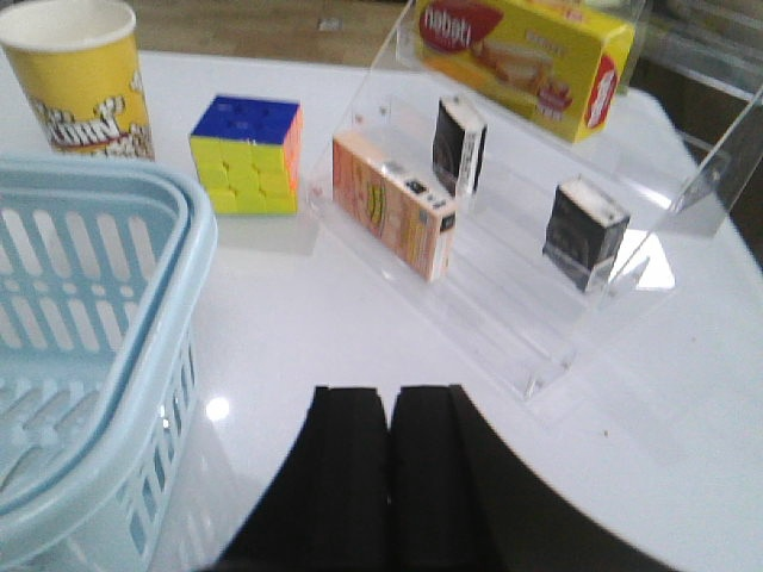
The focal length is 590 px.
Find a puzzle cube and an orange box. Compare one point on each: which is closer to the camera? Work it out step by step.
Puzzle cube: pixel (244, 140), depth ≈ 54.3 cm
Orange box: pixel (550, 58), depth ≈ 44.3 cm
Comparison: 44.3 < 54.3
Closer: orange box
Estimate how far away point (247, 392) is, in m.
0.45
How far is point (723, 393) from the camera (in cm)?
47.8
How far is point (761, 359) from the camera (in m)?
0.51
